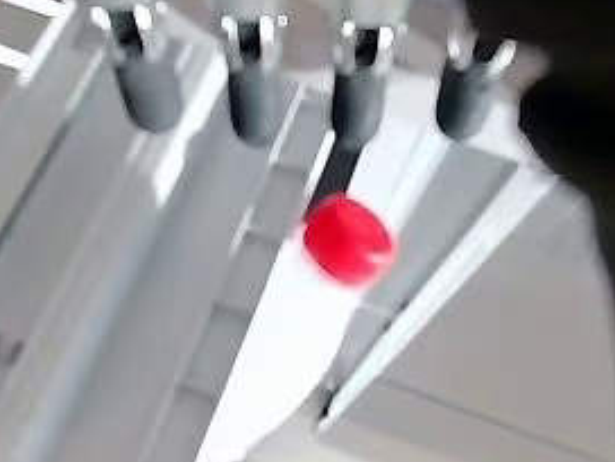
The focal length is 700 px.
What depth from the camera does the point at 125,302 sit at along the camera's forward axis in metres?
0.27

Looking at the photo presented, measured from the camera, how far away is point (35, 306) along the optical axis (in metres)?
0.26

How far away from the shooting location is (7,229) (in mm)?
279

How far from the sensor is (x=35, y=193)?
288 mm

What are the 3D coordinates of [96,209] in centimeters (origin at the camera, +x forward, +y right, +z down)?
(28.2, -8.2, -0.7)

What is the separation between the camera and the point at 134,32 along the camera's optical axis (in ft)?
0.49

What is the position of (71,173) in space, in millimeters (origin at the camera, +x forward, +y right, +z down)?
(293, -94, -22)

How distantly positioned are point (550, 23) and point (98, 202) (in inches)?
9.63

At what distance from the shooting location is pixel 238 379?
25.3 centimetres

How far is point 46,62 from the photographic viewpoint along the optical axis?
12.59 inches

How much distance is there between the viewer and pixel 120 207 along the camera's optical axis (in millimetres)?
278

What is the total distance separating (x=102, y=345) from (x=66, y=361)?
19mm

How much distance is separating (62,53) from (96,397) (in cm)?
15.3
